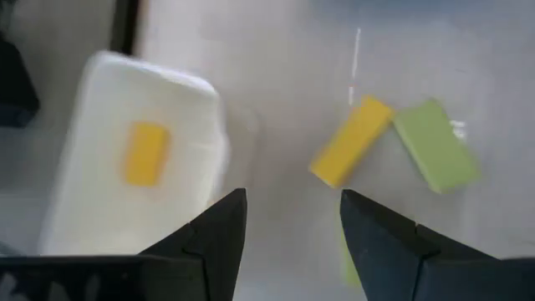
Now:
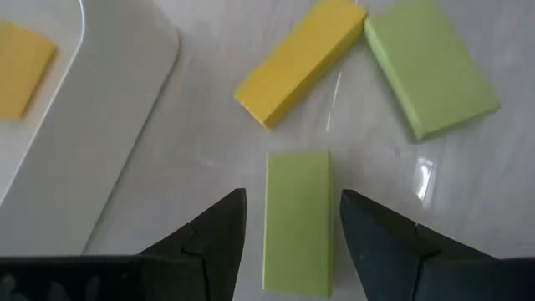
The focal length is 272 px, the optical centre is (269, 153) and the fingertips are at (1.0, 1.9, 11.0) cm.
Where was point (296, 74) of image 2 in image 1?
[351, 151]
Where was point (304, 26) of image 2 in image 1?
[352, 122]
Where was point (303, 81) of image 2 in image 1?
[356, 155]
